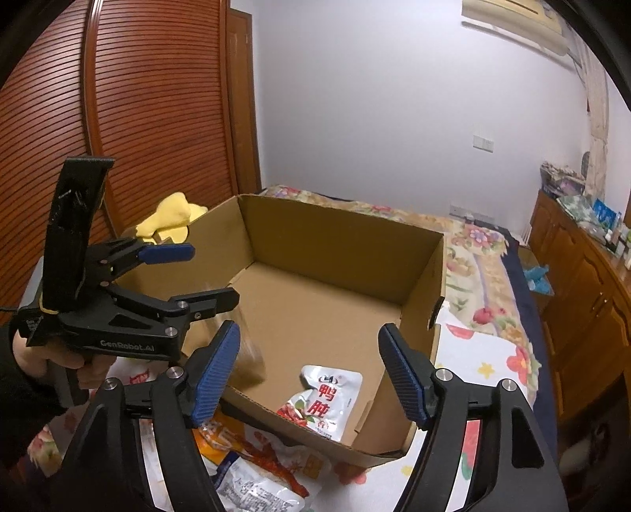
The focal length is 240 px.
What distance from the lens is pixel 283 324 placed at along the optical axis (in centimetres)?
30.0

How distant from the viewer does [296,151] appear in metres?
1.920

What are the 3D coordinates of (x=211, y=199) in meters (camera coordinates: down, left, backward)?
(-0.296, 0.468, -1.081)

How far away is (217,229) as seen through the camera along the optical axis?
0.324 m

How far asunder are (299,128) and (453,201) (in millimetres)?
1367

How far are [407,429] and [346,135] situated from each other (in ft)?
6.280

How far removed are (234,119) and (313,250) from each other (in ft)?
3.405

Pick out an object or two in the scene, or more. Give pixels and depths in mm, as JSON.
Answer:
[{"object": "slatted wooden door", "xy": [158, 118], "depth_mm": 668}]

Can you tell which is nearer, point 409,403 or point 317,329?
point 409,403

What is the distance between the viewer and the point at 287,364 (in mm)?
252

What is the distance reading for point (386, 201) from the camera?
1.864m

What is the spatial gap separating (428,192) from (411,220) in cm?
80.3

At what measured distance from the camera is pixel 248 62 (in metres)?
1.421

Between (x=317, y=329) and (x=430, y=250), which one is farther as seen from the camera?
(x=317, y=329)

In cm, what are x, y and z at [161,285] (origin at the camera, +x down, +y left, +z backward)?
(3.0, 18.0, -25.6)

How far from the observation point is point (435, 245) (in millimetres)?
245

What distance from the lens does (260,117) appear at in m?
1.839

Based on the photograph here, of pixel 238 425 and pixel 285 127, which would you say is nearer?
pixel 238 425
